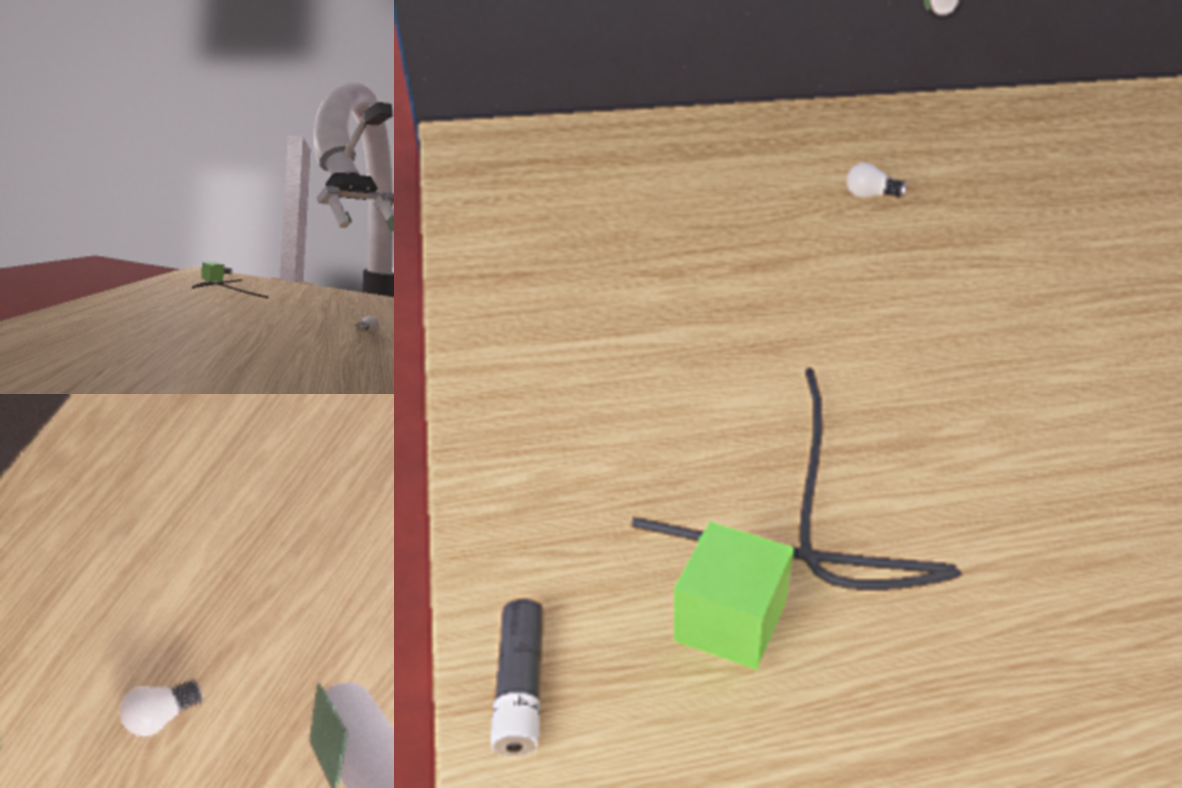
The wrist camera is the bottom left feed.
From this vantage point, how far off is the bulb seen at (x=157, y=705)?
About 30.2 centimeters.

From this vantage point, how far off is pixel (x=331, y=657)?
About 34.4 centimeters.

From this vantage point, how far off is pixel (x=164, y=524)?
About 35.1 centimeters.

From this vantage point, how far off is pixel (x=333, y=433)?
About 37.8 centimeters.

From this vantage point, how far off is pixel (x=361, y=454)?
About 37.7 centimeters.

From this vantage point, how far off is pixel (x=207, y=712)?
About 32.7 centimeters.

